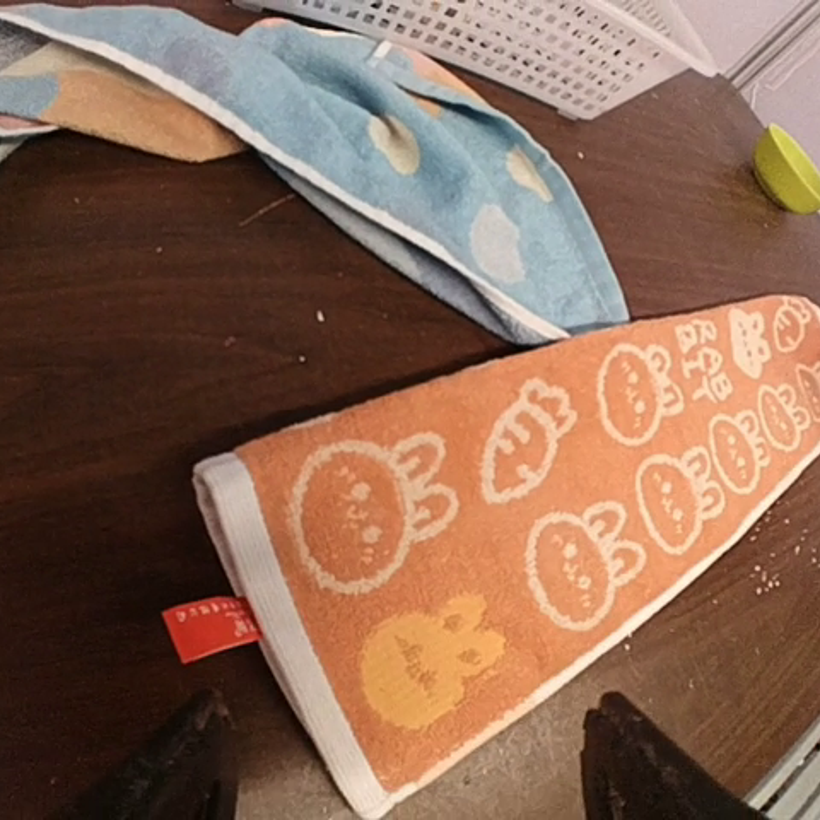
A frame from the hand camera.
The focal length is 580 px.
Operator: I need the distance between the fingertips and the light blue spotted towel at column 421, row 171.
Robot: 246 mm, roughly.
